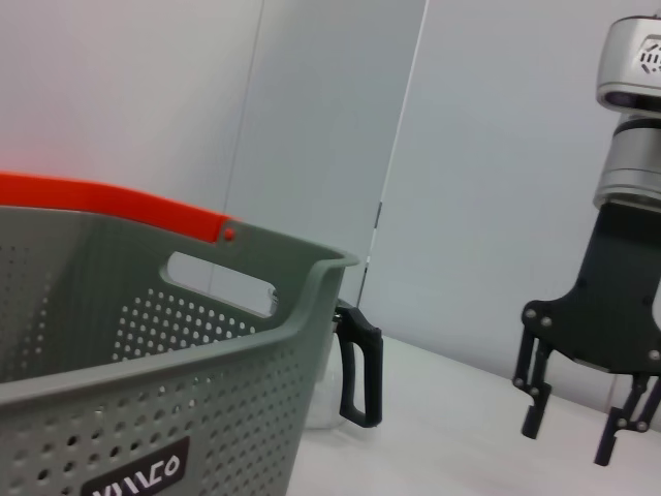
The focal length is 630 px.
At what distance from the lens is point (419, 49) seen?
960 mm

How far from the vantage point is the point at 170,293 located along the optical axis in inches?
19.48

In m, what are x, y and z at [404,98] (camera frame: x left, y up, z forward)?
(-0.124, 0.237, 0.973)

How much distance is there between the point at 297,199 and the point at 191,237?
0.321 meters

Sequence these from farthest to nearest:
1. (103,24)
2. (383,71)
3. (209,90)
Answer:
1. (383,71)
2. (209,90)
3. (103,24)

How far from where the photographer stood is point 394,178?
99.3 centimetres

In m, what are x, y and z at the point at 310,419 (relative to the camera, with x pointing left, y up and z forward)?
(0.013, -0.158, 0.599)

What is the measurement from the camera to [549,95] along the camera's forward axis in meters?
0.865

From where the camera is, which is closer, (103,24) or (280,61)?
(103,24)

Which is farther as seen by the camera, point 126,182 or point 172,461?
point 126,182

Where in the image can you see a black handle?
(360, 366)

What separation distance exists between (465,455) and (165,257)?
34.5 centimetres

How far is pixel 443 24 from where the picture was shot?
940mm

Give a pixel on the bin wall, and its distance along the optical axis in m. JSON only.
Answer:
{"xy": [156, 393], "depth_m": 0.260}

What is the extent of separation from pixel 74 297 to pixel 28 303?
0.034 m

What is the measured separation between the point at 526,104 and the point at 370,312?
39.5 centimetres

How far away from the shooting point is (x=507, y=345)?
912 millimetres

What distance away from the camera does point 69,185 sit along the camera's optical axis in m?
0.487

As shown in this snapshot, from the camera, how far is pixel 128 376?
0.236 meters
